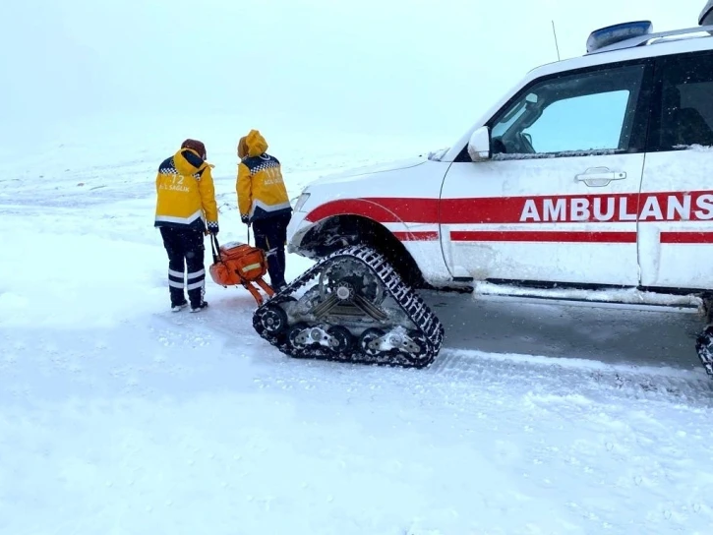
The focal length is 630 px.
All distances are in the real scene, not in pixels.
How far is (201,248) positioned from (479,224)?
2.99 metres

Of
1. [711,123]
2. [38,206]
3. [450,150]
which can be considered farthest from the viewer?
[38,206]

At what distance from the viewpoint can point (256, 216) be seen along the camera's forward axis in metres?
6.01

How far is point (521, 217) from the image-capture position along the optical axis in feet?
13.3

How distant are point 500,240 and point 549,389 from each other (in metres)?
1.00

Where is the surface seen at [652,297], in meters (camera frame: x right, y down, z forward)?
(1.82, 0.18, 3.89)

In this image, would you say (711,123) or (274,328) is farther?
(274,328)

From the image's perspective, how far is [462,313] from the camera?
5.66 m

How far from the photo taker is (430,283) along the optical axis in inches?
179

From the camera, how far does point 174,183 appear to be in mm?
5854

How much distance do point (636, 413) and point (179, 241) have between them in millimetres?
4206

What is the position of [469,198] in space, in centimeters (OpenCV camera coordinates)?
(75, -46, 418)

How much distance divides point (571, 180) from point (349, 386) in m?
1.92

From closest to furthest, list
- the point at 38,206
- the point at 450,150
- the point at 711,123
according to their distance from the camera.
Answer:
the point at 711,123 → the point at 450,150 → the point at 38,206

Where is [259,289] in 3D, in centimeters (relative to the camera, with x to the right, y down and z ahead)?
(-99, 23, 643)

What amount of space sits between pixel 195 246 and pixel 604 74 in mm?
3846

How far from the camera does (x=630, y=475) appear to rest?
300 centimetres

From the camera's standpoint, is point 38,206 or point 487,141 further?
point 38,206

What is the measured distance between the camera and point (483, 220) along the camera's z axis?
4.16 m

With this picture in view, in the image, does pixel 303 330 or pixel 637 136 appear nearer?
pixel 637 136

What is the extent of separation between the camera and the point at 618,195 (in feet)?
12.4

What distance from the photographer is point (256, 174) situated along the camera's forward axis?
5995mm

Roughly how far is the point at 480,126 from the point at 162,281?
13.6 ft
